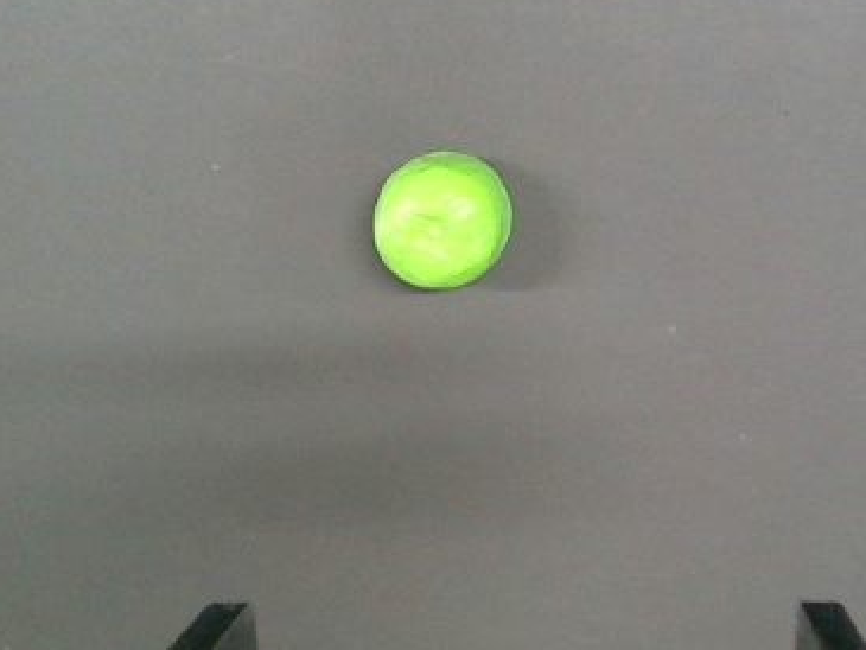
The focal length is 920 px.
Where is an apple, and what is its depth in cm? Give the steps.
Position in the image: (442, 224)
Edge pixels: (373, 221), (513, 221)
Size in pixels = 513 − 373 = 140 px
True size ≈ 7.7 cm
Depth = focal length × true size ÷ size in pixels = 920 × 7.7 ÷ 140 = 50.6 cm
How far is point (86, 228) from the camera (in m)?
0.552
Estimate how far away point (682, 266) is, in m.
0.563
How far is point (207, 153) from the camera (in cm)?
54.2
